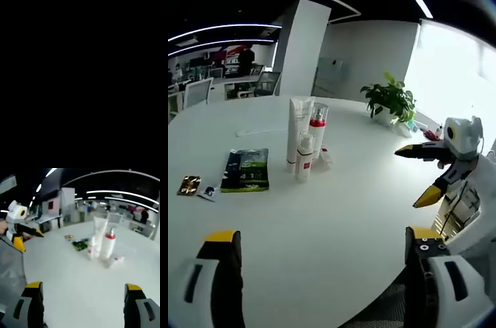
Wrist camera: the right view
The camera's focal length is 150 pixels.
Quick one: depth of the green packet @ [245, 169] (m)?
0.312m.
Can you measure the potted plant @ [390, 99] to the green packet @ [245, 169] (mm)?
896mm.
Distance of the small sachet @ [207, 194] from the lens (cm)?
22.3cm.
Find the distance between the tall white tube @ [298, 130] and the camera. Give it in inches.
11.4in.
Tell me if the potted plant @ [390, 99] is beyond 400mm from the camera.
Yes.
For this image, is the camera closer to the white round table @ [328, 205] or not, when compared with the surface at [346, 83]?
Yes.
